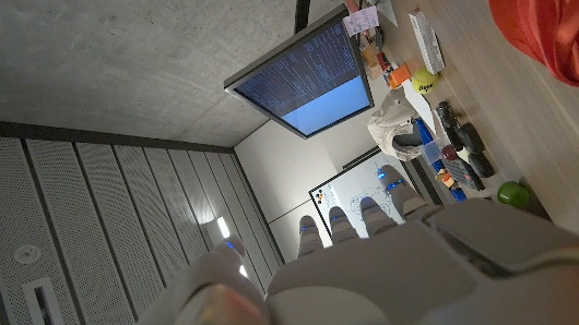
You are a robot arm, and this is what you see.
The actual distance between the point at (143, 264) and the point at (308, 86) is close to 1.31 meters.
Between the point at (492, 83) and the point at (308, 86), the greater distance from the camera belongs to the point at (308, 86).
The image puts the point at (358, 189) at a depth of 1.99 meters.
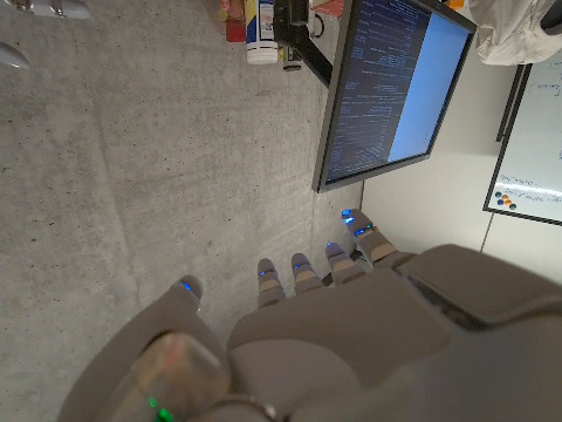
The actual distance between the point at (321, 72) and the point at (56, 385) is close to 1.20 meters.
Between the point at (314, 140) and the point at (213, 134), the greater distance from the camera belongs to the point at (314, 140).
The image puts the point at (21, 348) at a depth of 0.67 meters.
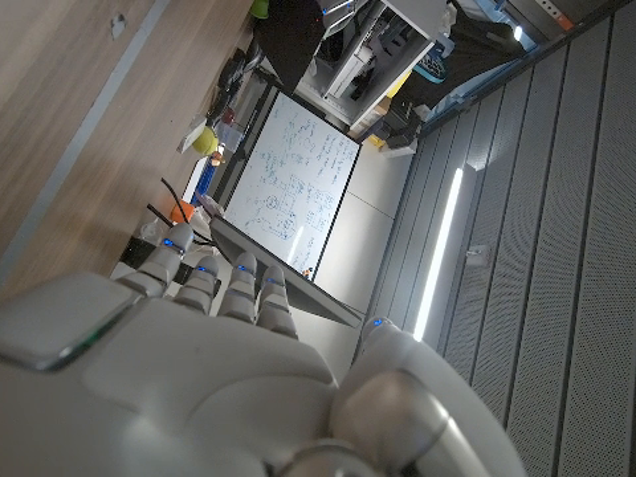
The actual distance between the point at (306, 231) and the point at (376, 151) is close to 1.22 meters.
Between the point at (478, 289) and the point at (342, 293), the greater distance from the camera belongs to the point at (342, 293).
The image puts the point at (376, 151) at a depth of 2.96 meters.
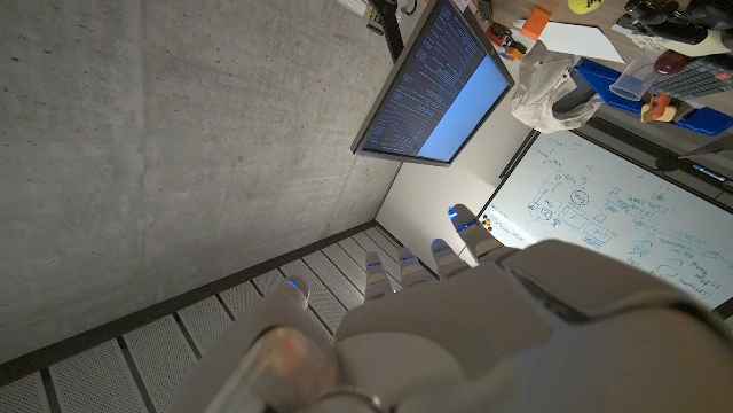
The actual distance between the point at (78, 141) and the point at (340, 242) is close to 1.68 meters.
Between the point at (151, 51) and the point at (198, 279), the greater distance from the camera belongs to the point at (198, 279).
The image puts the point at (340, 242) at a depth of 2.24 meters.
